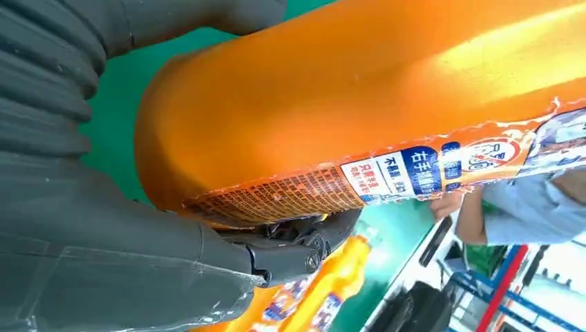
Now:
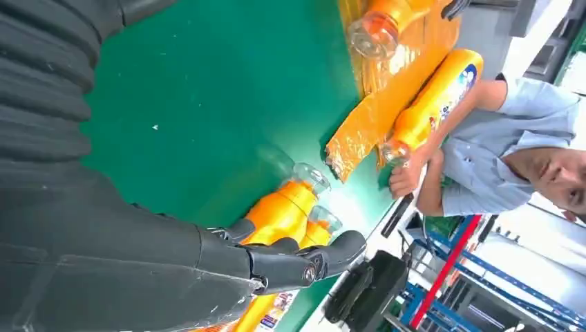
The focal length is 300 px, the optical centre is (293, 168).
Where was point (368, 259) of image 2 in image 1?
[406, 289]
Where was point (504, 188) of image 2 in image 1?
[557, 214]
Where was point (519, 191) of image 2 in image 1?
[574, 217]
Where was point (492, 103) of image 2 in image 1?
hidden
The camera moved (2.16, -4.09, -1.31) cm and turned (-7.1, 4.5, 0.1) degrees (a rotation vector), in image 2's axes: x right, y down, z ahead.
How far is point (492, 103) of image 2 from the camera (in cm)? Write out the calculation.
Match in image 1: hidden, so can't triangulate
Estimated depth ≈ 72.3 cm
